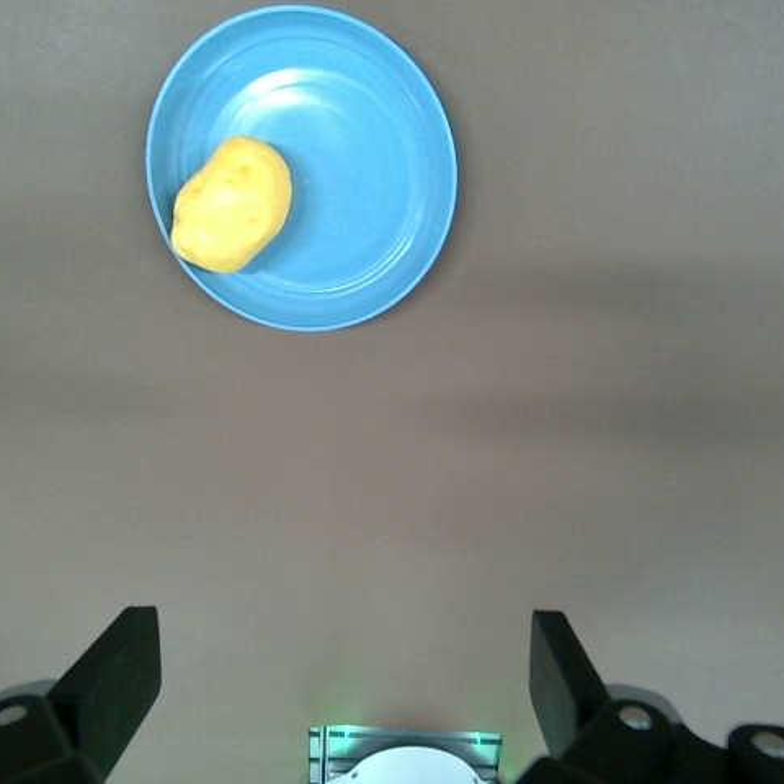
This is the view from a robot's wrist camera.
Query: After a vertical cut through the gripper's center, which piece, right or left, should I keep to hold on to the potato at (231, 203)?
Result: left
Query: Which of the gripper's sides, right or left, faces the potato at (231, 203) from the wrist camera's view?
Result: left
